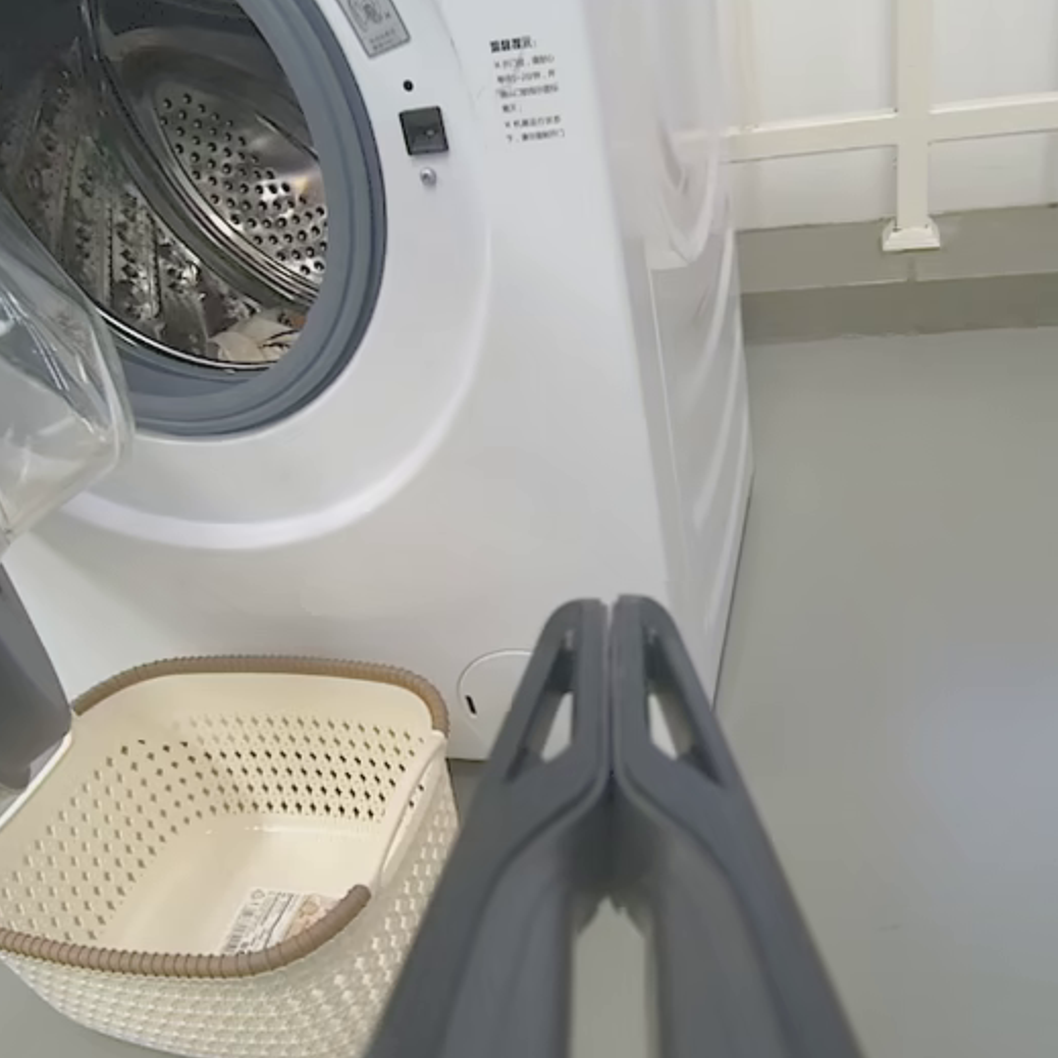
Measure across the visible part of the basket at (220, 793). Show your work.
True size ≈ 22.7 cm
Edge pixels: (115, 1038), (279, 658)
Size in the image = √((279 − 115)² + (1038 − 658)²) = 414 px
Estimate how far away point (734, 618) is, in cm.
80.6
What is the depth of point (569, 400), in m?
0.519
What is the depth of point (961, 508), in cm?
88.2
